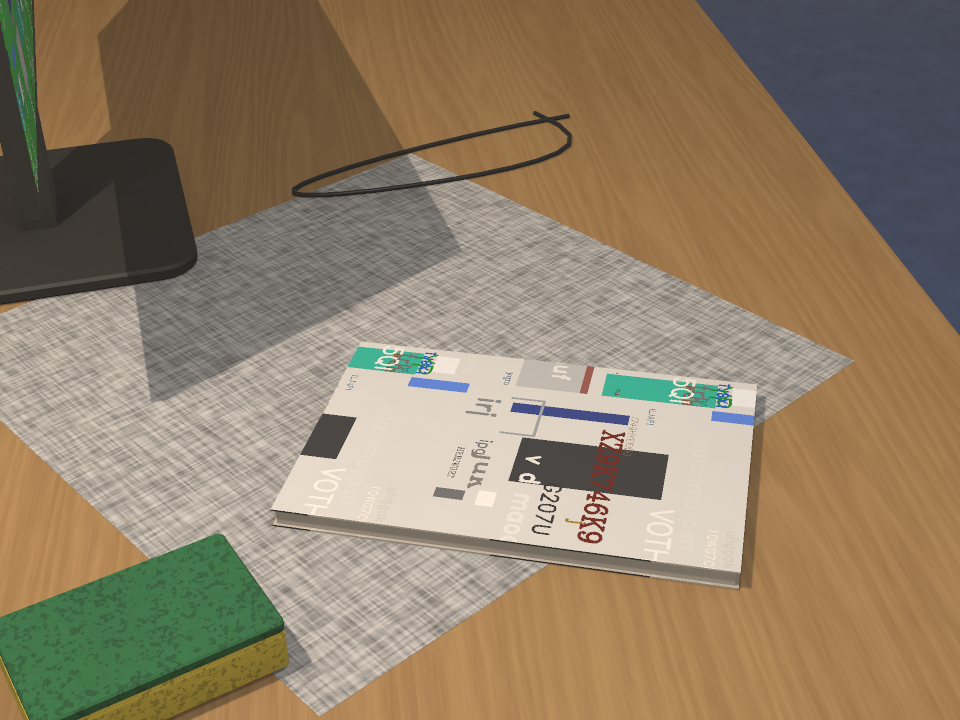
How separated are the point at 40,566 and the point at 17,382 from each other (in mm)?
172

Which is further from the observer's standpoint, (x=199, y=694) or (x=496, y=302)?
(x=496, y=302)

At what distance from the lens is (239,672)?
59.4 cm

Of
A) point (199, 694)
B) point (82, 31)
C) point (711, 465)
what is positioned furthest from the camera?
point (82, 31)

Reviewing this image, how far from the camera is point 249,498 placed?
71.0cm

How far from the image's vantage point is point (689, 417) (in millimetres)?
745

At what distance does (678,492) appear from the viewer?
0.69m

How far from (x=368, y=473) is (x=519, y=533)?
0.09 metres

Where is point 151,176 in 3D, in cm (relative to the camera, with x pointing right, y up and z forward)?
(-24.7, 13.8, 101.3)

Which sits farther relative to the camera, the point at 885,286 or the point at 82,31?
the point at 82,31

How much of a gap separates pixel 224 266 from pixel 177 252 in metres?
0.03

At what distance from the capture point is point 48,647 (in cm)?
58.3

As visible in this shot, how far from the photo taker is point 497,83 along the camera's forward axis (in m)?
1.18

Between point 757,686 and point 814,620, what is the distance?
5.2cm

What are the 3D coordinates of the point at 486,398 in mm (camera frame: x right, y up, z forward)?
(4, -22, 764)

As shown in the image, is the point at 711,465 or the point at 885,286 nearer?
the point at 711,465

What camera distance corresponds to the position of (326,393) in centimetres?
79.0

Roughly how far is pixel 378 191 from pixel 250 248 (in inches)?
4.63

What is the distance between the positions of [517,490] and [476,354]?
0.425 feet

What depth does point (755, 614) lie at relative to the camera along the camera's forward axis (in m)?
0.63

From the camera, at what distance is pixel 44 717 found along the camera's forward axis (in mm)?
551

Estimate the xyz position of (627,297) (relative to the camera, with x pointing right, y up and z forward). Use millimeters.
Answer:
(96, 41, 875)

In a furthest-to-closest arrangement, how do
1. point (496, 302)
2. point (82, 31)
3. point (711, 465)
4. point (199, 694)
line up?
point (82, 31), point (496, 302), point (711, 465), point (199, 694)
